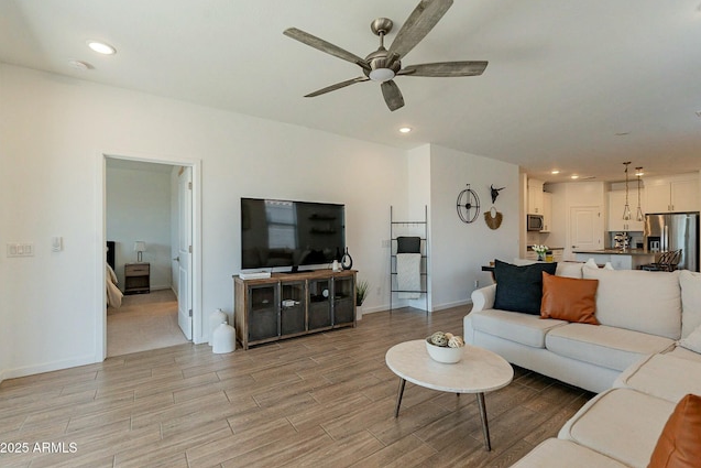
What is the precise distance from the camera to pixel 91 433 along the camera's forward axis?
1987 mm

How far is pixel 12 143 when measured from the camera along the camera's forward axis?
275 centimetres

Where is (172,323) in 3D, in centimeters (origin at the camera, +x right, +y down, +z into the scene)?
(-249, 125, 438)

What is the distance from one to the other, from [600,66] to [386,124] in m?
2.23

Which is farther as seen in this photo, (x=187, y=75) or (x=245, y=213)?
(x=245, y=213)

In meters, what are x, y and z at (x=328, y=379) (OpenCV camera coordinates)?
(-0.19, 1.26, 2.72)

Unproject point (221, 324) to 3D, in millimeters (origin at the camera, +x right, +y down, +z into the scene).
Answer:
(-1411, 991, 3439)

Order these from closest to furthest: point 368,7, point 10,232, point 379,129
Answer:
point 368,7 < point 10,232 < point 379,129

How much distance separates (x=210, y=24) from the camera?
2.19 m

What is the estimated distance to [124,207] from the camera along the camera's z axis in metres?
6.98

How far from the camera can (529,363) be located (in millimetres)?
2676

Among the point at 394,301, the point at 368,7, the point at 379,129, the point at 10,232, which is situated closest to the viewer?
the point at 368,7

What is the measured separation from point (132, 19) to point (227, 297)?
9.07 feet

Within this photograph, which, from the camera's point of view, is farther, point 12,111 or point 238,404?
point 12,111

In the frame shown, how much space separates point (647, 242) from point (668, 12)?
7594mm

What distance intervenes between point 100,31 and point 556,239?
981 centimetres

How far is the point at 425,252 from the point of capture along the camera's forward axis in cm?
517

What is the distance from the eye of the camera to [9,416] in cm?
216

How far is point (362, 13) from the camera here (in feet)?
6.75

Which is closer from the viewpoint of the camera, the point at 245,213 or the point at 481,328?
the point at 481,328

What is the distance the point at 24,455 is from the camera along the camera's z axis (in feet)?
5.86

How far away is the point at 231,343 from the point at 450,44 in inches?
135

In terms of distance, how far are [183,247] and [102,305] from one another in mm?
1138
